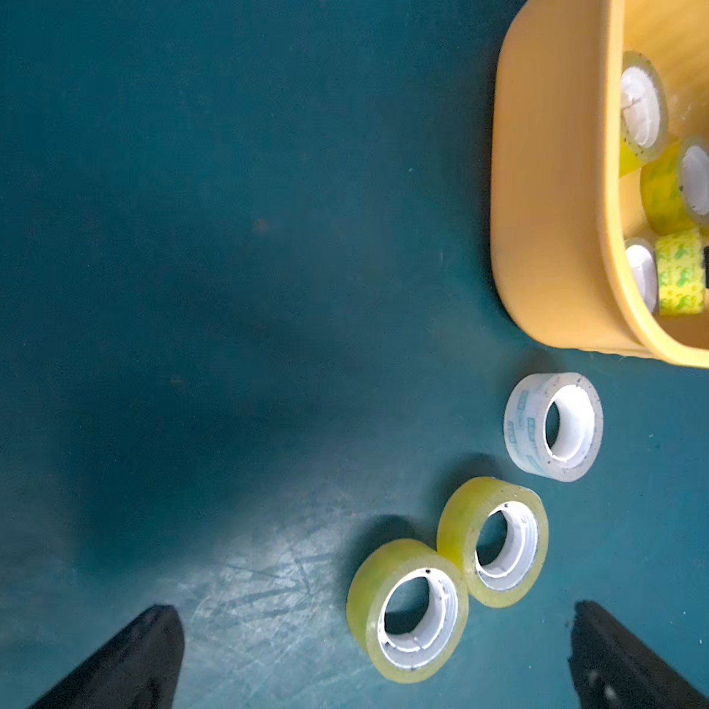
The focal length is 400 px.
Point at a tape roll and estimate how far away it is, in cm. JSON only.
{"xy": [566, 392], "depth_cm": 18.2}
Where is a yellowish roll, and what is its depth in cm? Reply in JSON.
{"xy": [499, 582], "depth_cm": 16.5}
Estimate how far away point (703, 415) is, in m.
0.259
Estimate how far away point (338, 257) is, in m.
0.143
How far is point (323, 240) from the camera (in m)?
0.140
